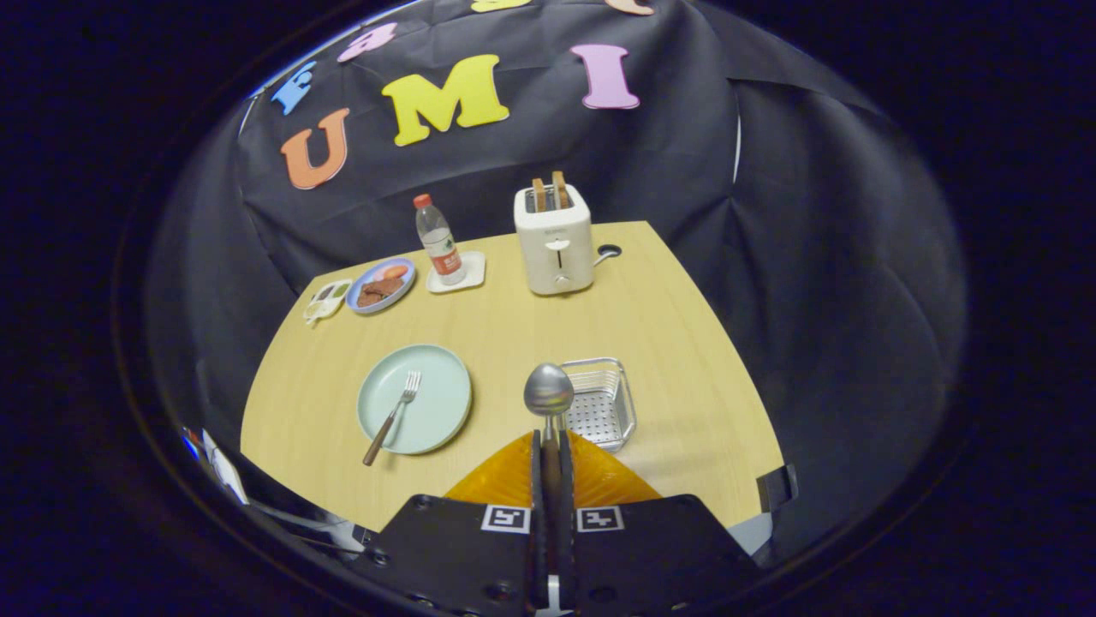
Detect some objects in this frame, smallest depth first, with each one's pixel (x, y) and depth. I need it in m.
metal wire basket: [601, 411], 0.321 m
light green plate: [440, 407], 0.356 m
white toaster: [552, 224], 0.402 m
plastic bottle: [433, 230], 0.471 m
brown meat piece: [371, 293], 0.560 m

